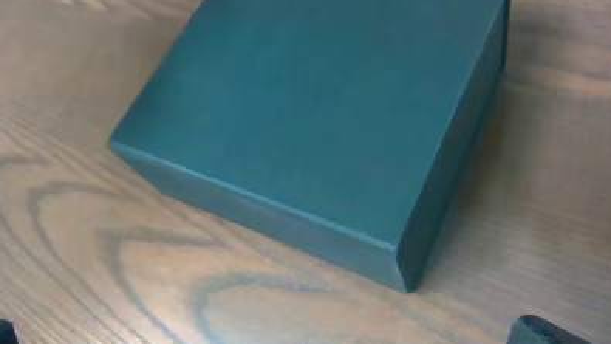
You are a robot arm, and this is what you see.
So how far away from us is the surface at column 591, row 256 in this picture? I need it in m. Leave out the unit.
0.299
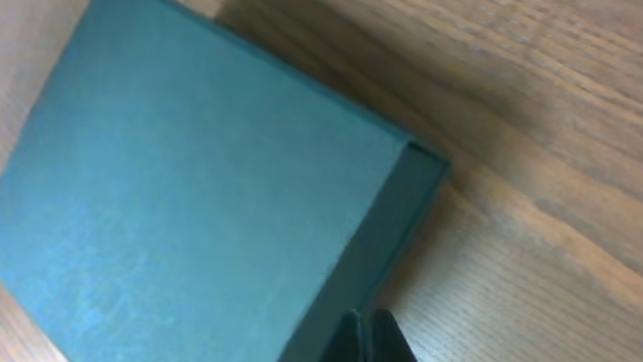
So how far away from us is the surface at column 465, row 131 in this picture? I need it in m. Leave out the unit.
0.245
